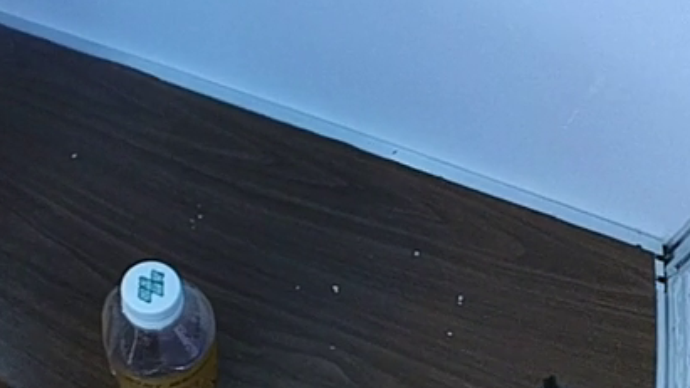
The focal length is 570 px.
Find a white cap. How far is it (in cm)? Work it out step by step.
Position in the image: (151, 289)
Edge pixels: (121, 294), (182, 294)
Apparent span = 182 - 121 = 61 px
Real span ≈ 2.9 cm
Depth = focal length × real span / apparent span = 570 × 2.9 / 61 = 27.1 cm
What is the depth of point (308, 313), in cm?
45.1
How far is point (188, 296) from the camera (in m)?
0.282
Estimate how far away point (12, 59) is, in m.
0.625
